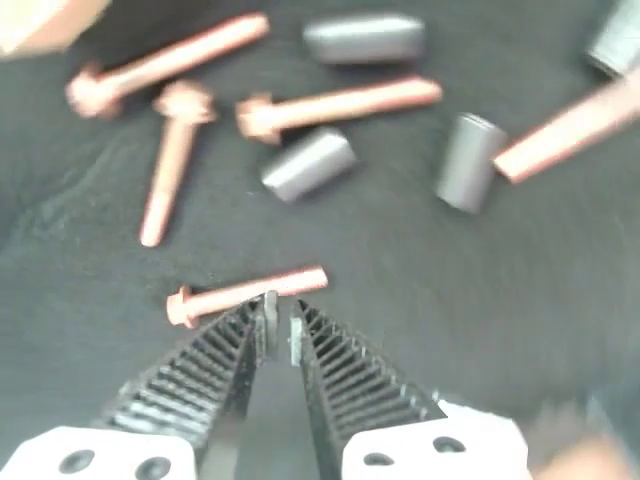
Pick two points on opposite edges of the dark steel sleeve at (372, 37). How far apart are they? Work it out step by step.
True size ≈ 4.3 cm
Opposite edges: (306, 43), (425, 34)
Size in pixels = √((425 − 306)² + (43 − 34)²) = 119 px
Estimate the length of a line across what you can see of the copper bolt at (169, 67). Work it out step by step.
True size ≈ 7.4 cm
Opposite edges: (68, 101), (252, 41)
Size in pixels = √((252 − 68)² + (101 − 41)²) = 194 px
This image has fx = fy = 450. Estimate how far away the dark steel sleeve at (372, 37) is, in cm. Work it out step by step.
Depth = focal length × true size ÷ size in pixels = 450 × 4.3 ÷ 119 = 16.3 cm
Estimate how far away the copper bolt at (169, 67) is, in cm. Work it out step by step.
Depth = focal length × true size ÷ size in pixels = 450 × 7.4 ÷ 194 = 17.2 cm
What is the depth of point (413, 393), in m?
0.088
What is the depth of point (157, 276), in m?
0.211
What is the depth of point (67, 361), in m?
0.236
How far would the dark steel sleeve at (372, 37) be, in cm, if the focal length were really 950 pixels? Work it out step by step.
Depth = focal length × true size ÷ size in pixels = 950 × 4.3 ÷ 119 = 34.3 cm
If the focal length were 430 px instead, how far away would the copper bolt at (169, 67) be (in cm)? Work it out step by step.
Depth = focal length × true size ÷ size in pixels = 430 × 7.4 ÷ 194 = 16.4 cm
